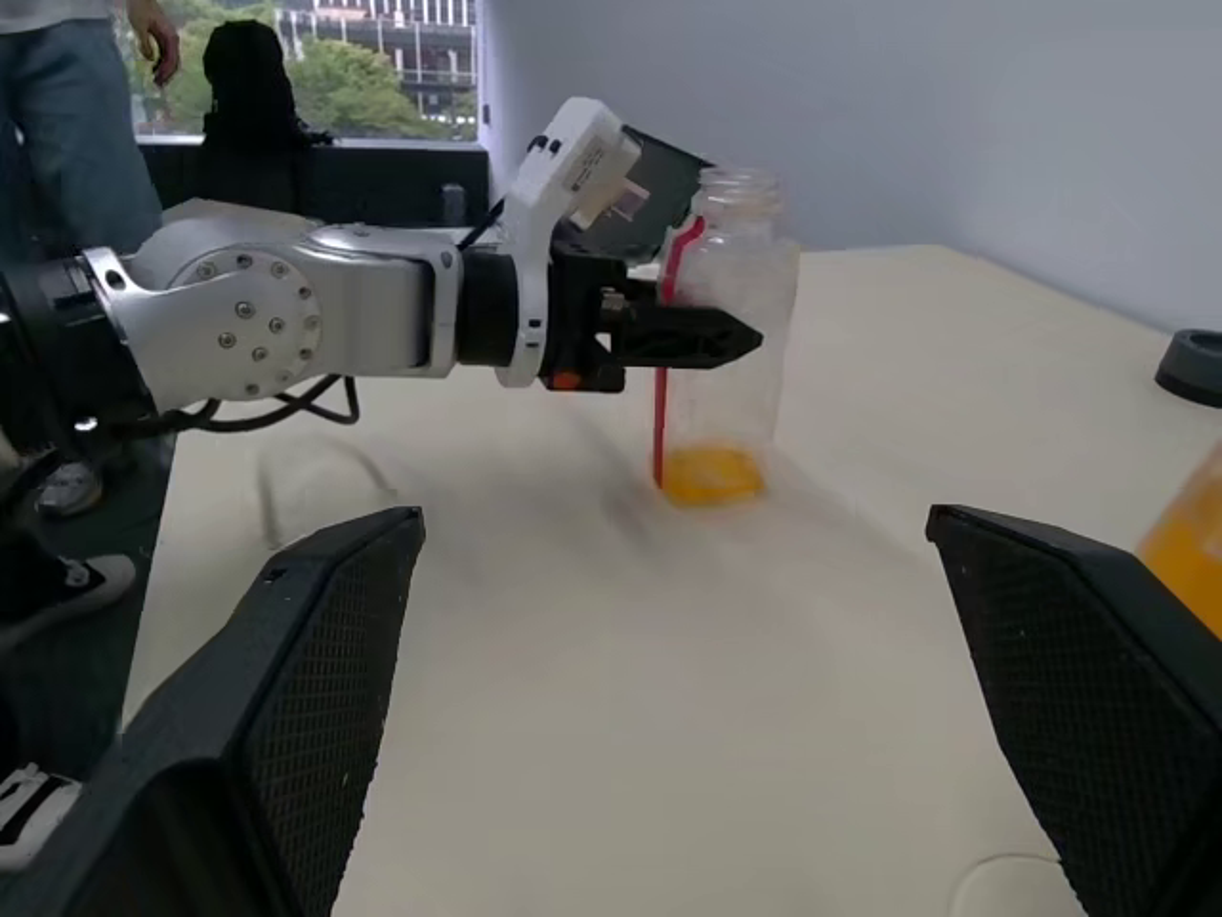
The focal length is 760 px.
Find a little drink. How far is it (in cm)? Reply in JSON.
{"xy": [711, 472], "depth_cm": 40.5}
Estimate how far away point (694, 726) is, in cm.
27.4
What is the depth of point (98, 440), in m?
0.268
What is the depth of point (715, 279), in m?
0.336
